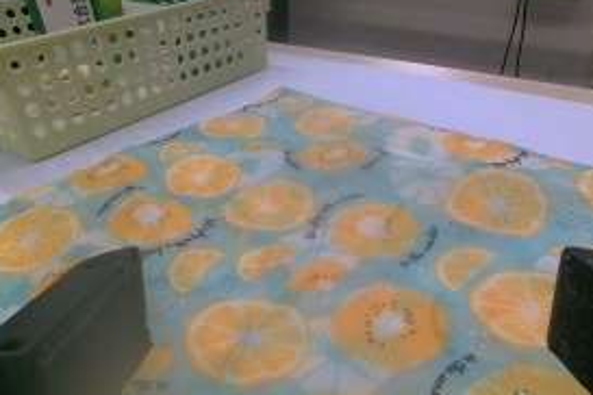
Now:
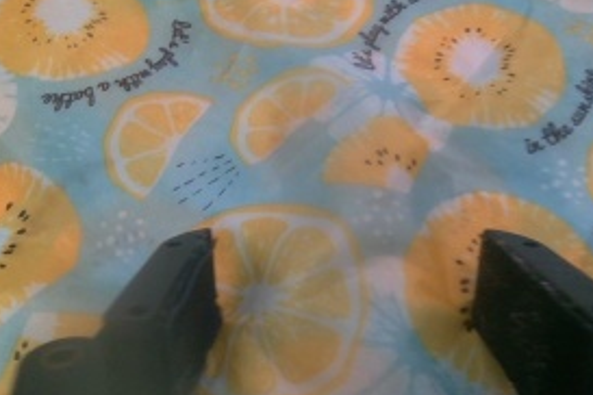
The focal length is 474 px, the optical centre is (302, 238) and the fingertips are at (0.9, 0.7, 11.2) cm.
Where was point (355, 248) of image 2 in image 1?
[303, 316]
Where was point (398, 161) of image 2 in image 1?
[325, 278]
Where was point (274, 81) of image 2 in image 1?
[260, 246]
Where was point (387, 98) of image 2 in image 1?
[321, 251]
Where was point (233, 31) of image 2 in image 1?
[239, 225]
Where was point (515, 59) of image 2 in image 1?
[392, 225]
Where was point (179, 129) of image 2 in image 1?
[206, 264]
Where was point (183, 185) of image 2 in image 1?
[206, 288]
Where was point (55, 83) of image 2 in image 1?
[142, 245]
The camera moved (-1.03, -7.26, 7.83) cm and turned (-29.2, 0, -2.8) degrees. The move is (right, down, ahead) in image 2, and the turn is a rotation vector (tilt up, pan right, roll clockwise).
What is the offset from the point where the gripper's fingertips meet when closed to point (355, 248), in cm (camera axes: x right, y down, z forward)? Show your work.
Match in image 1: (303, 316)
Lens distortion: small
With the camera's turn undone = (303, 316) rotated by (29.2, 0, 2.8) degrees = (305, 67)
Parallax in y = 67 - 248 = -181 px
Pixels from centre = 67 - 238 = -171 px
Depth = (focal length · move down - pixels from centre · move ahead) / parallax = (474 · (-7.26) - (-171) · 7.83) / (-181) = (-3441.24 - (-1338.93)) / (-181) = -2102.31 / (-181) = 11.6 cm
Right of the camera = (x - centre x) · depth / focal length = (355 - 302) · 11.6 / 474 = 1.3 cm
Down from the camera = (y - centre y) · depth / focal length = (248 - 238) · 11.6 / 474 = 0.2 cm
From the fingertips = (right, down, depth) - fingertips = (1.3, 0.2, 11.6) - (0.9, 0.7, 11.2) = (0.4, -0.5, 0.4) cm
Between the fingers? yes
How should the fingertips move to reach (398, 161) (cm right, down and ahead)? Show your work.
Match in image 1: (325, 278)
Lens distortion: small
With the camera's turn undone = (325, 278) rotated by (29.2, 0, 2.8) degrees = (331, 25)
Parallax in y = 25 - 161 = -136 px
Pixels from centre = 25 - 238 = -213 px
Depth = (focal length · move down - pixels from centre · move ahead) / parallax = (474 · (-7.26) - (-213) · 7.83) / (-136) = (-3441.24 - (-1667.79)) / (-136) = -1773.45 / (-136) = 13.0 cm
Right of the camera = (x - centre x) · depth / focal length = (398 - 302) · 13.0 / 474 = 2.6 cm
Down from the camera = (y - centre y) · depth / focal length = (161 - 238) · 13.0 / 474 = -2.1 cm
From the fingertips = (right, down, depth) - fingertips = (2.6, -2.1, 13.0) - (0.9, 0.7, 11.2) = (1.7, -2.8, 1.8) cm
Between the fingers? no
